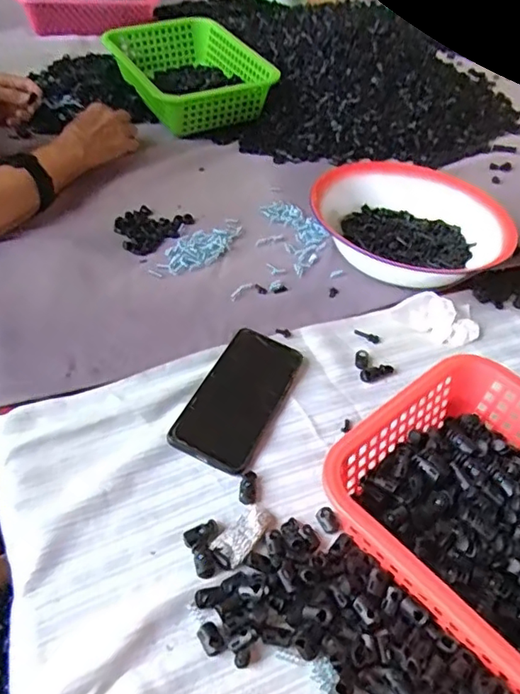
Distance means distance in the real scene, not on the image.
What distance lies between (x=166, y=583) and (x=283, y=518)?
0.346ft

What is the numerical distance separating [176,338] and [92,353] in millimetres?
86

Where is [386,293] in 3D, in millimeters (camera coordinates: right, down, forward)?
(152, -64, 656)

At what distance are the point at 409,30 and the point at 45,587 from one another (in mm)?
1036

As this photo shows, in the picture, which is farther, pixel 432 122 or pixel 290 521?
pixel 432 122

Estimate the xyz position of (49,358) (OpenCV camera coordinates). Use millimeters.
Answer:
(-210, 12, 547)

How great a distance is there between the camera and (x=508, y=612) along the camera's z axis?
0.369 metres

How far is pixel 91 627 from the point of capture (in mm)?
379

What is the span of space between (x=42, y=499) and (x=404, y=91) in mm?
851

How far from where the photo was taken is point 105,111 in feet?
2.501

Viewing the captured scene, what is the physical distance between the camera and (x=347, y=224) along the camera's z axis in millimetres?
732

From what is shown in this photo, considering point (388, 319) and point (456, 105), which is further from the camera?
point (456, 105)

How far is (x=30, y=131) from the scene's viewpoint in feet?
2.777

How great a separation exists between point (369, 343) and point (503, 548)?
26.1 centimetres

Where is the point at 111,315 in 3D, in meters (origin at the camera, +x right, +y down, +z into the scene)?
(-0.161, -0.034, 0.594)

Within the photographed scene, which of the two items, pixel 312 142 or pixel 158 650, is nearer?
pixel 158 650

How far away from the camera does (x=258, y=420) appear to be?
1.663 feet

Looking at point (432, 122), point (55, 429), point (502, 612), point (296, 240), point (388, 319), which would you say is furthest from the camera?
point (432, 122)

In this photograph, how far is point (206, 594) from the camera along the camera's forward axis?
0.398m

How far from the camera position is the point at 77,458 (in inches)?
18.48

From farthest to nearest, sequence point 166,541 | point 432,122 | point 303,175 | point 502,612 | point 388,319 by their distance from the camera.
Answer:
1. point 432,122
2. point 303,175
3. point 388,319
4. point 166,541
5. point 502,612

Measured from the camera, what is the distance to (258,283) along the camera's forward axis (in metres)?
0.651

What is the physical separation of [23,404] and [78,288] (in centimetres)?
16.3
